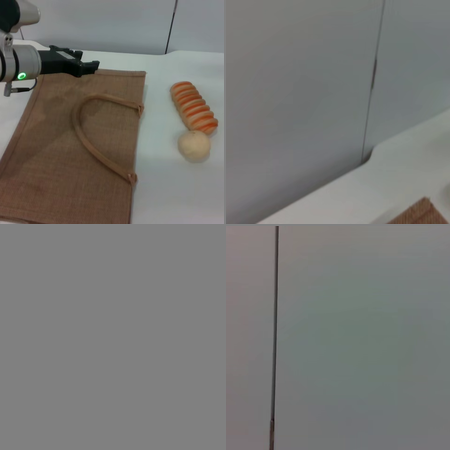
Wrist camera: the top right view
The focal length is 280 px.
Query: Of point 410,116 and point 243,182, which is a longer way from the camera?
Result: point 410,116
Query: Of point 320,29 and point 323,161, which is a longer way from the camera?
Result: point 323,161
Query: Of point 436,60 and point 309,62, which is a longer way from the camera?
Result: point 436,60
Query: What distance is point 348,32 from the camera at in mm? Leave out the unit.
Result: 337
Query: Quick check: how far is point 320,29 from point 348,32 in mm? Leave out the unit.
Result: 43
Query: How far apart are point 436,60 and point 410,116 in real space, point to point in mm? Leave out the unit.
Result: 107
Query: If I drew a straight line from point 243,182 to point 323,161, how long would it be in mm? Leave out the unit.
Result: 126
